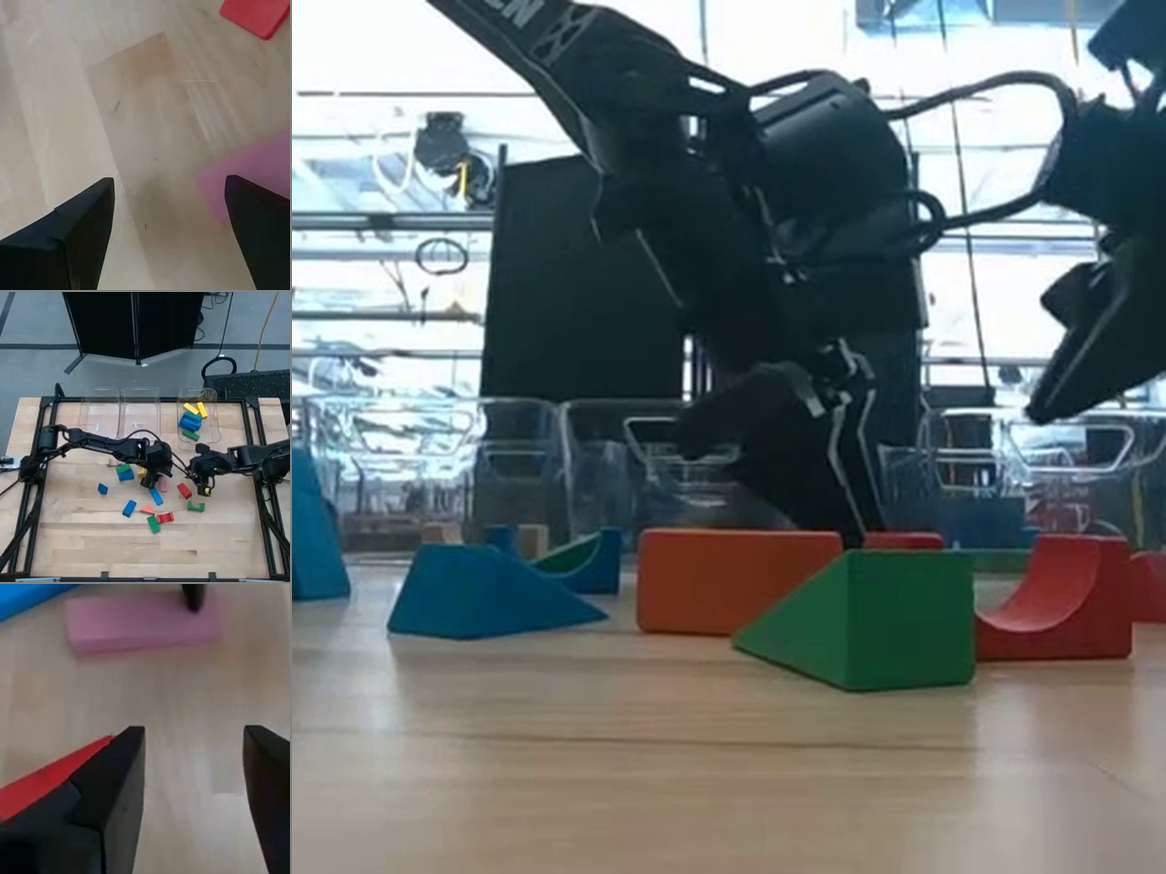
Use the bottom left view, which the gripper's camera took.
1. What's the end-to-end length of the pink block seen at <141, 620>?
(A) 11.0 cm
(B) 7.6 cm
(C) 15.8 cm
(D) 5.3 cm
(B) 7.6 cm
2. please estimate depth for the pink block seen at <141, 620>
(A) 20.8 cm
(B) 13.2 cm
(A) 20.8 cm
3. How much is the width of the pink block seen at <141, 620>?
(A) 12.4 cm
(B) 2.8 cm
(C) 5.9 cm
(B) 2.8 cm
